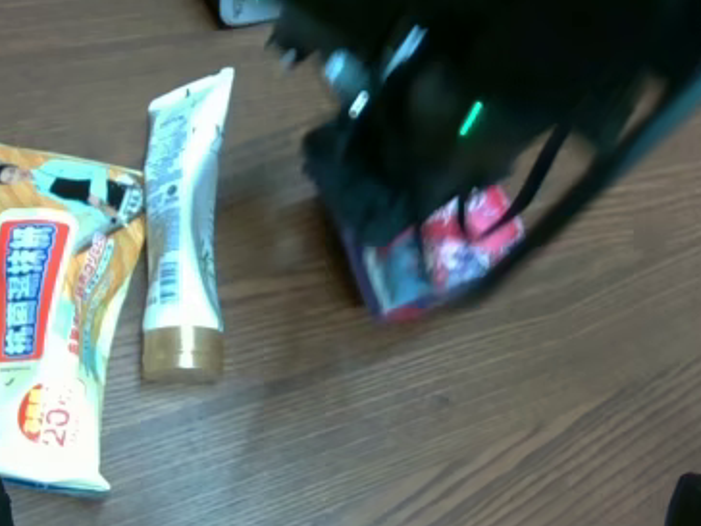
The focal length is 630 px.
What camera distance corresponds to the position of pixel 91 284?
36.0cm

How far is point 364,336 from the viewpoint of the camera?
0.441 m

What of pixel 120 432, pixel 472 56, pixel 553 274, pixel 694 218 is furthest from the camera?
pixel 694 218

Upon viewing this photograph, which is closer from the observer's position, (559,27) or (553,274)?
(559,27)

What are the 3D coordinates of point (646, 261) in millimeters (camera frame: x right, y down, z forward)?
(254, -1, 547)

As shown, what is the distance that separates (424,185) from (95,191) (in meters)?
0.225

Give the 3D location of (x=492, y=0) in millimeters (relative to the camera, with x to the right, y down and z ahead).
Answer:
(40, -75, 183)

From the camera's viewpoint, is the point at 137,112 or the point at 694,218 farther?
the point at 694,218

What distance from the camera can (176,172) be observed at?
1.267 feet

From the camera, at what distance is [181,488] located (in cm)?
36.5

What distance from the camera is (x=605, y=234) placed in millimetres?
545

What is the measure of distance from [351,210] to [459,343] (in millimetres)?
194

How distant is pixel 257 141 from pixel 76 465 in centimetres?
26.4

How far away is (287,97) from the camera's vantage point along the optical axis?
1.643 feet

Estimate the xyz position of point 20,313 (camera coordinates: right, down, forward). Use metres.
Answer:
(-0.185, 0.028, 0.341)

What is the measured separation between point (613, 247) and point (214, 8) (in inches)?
15.30

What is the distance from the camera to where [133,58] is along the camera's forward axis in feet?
1.549

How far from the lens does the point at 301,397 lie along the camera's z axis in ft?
1.343

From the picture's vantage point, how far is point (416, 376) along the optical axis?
44.0 cm

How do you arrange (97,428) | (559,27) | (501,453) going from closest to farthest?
(559,27) < (97,428) < (501,453)

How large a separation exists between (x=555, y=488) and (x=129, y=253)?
0.332 meters

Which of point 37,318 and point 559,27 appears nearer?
point 559,27

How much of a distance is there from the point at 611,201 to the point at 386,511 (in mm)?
340
